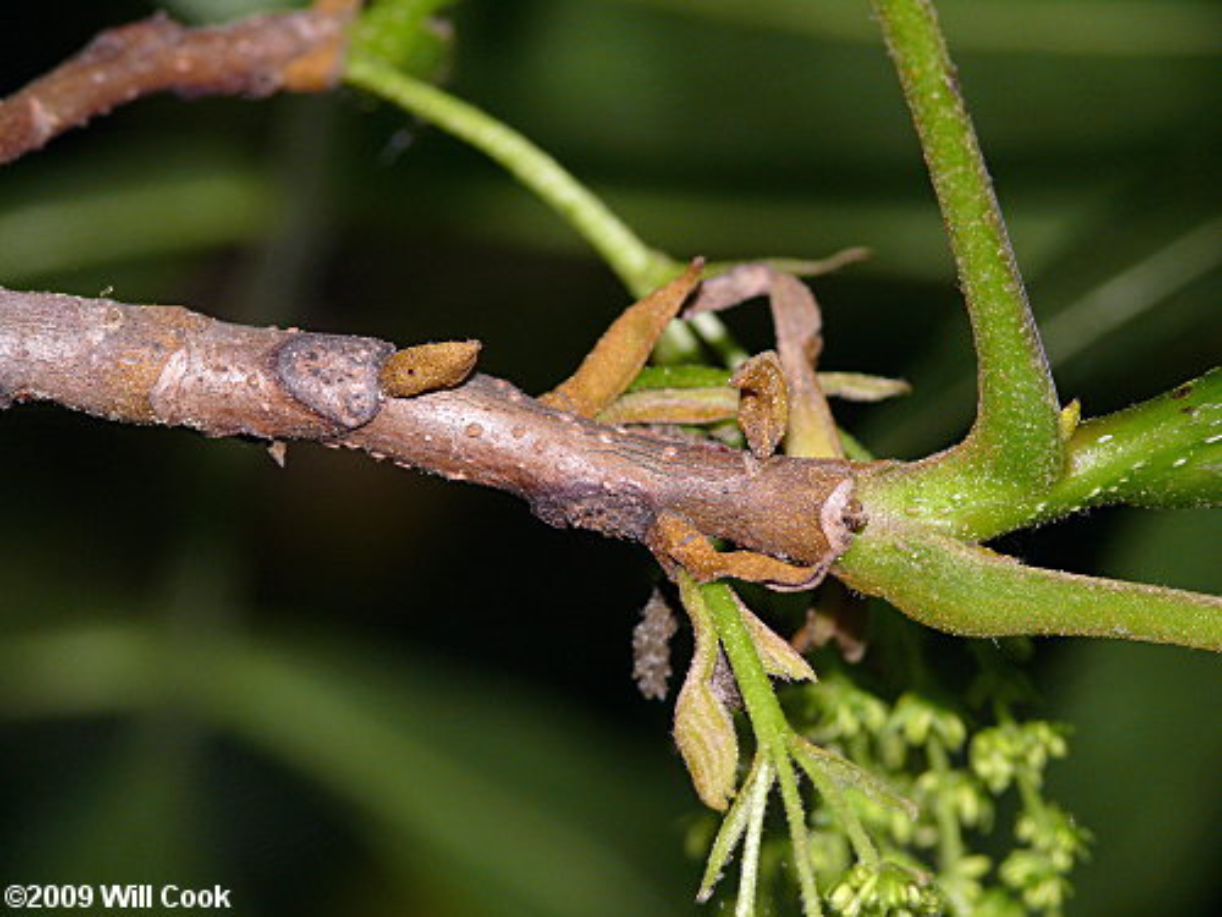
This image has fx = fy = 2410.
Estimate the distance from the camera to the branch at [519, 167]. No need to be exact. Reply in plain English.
The estimated depth of the branch at [519, 167] from the camera is 14 cm.
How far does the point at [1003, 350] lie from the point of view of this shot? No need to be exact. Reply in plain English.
The depth at the point at [1003, 350] is 11 cm.
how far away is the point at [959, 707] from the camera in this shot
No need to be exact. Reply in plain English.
Measured from the camera, the point at [959, 707] is 13 cm away.
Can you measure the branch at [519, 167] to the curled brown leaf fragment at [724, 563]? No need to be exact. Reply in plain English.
The vector from the branch at [519, 167] to the curled brown leaf fragment at [724, 563] has a length of 4 cm.
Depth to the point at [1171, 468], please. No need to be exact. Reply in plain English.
The point at [1171, 468] lies at roughly 11 cm from the camera.
